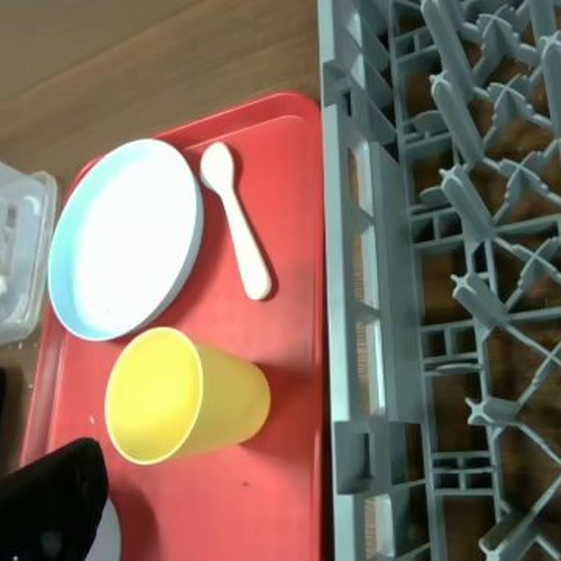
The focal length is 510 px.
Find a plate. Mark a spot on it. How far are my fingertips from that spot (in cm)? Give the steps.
Where the fingertips would meet: at (344, 464), depth: about 9.5 cm
Plate: at (133, 234), depth: about 45.6 cm
Ahead = object depth - fingertip depth = 45.6 - 9.5 = 36.1 cm
Right of the fingertips: about -19.2 cm
Down from the fingertips: about -7.5 cm
Total distance = sqrt(ahead^2 + right^2 + down^2) = sqrt(36.1^2 + (-19.2)^2 + (-7.5)^2) = 41.6 cm
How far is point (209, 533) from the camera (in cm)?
34.4
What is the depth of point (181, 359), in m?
0.319
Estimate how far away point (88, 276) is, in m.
0.471
